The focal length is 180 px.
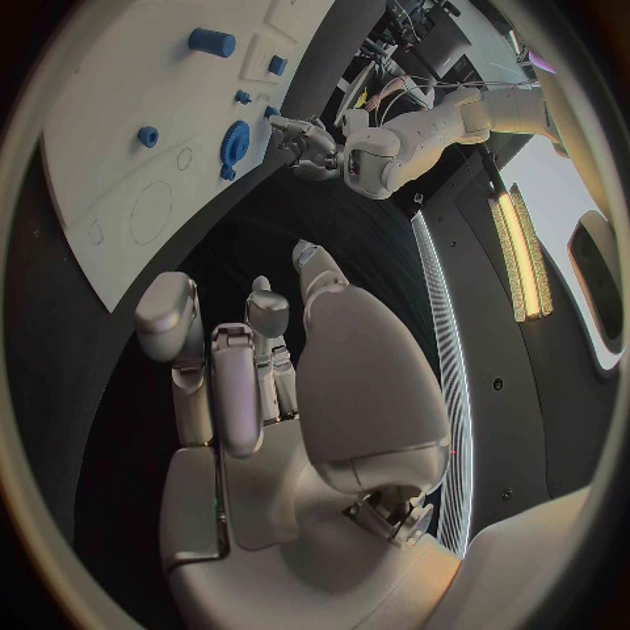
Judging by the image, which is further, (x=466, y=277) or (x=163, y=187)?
(x=466, y=277)

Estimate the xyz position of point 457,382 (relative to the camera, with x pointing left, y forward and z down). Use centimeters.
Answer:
(-110.7, 102.7, 41.3)

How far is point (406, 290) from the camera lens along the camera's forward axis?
1.300 m

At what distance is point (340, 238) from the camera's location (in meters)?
1.012

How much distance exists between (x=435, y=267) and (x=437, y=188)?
1.387m

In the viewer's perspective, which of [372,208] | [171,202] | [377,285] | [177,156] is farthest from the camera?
[372,208]

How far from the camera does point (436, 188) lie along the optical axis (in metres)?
2.131

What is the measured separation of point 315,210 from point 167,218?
36.11 inches

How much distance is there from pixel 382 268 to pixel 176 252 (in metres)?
1.209

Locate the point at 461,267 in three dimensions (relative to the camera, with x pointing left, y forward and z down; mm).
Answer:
(-1499, 1363, -375)

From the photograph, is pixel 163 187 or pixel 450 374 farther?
pixel 450 374

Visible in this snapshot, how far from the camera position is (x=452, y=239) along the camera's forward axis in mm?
1579

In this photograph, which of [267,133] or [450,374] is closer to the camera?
[267,133]

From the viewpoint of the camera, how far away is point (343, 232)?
3.457ft

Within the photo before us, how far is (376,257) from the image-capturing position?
1.188 meters

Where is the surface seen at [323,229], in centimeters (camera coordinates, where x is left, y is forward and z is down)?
(-7.4, 94.8, -38.1)

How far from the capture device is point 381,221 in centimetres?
157.7

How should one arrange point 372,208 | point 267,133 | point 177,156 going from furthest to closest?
point 372,208 > point 267,133 > point 177,156

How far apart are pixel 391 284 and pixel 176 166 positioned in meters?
1.276

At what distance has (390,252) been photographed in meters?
1.393

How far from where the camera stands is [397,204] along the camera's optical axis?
96.06 inches

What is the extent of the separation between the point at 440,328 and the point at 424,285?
0.460 metres

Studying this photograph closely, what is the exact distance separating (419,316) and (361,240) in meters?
0.688
